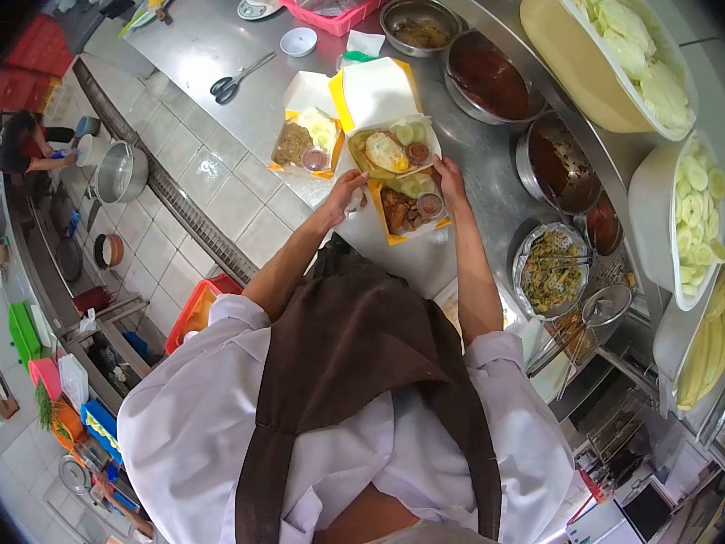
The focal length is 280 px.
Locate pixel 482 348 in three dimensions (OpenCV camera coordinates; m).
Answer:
(0.179, 0.113, 0.380)

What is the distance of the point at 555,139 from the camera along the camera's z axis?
579 mm

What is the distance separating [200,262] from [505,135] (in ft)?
5.598

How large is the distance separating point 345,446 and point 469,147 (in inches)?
27.34

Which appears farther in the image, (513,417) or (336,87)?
(336,87)

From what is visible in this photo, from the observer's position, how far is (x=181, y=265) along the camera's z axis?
1.532 meters

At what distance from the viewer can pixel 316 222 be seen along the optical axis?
1.714ft

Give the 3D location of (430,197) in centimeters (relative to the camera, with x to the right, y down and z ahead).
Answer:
(15.7, -17.3, 61.9)

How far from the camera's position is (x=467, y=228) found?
0.504 m

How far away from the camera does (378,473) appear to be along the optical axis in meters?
0.149

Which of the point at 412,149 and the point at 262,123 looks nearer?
the point at 412,149

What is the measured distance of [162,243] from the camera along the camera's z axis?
1.495 metres

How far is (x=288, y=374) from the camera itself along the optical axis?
21.2cm

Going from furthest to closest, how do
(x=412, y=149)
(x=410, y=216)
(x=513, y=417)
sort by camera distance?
(x=410, y=216) > (x=412, y=149) > (x=513, y=417)

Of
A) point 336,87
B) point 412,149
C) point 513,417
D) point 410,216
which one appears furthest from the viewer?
point 410,216

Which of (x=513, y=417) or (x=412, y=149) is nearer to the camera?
(x=513, y=417)

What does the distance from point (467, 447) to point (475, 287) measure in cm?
32.8

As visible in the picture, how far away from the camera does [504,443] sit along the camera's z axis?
0.184 metres

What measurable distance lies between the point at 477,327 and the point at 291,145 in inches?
22.06

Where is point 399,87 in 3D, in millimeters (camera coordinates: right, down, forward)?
(74, -386, 487)

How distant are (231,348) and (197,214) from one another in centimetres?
167.0

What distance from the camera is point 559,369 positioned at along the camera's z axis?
720 millimetres

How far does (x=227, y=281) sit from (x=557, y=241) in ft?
5.363
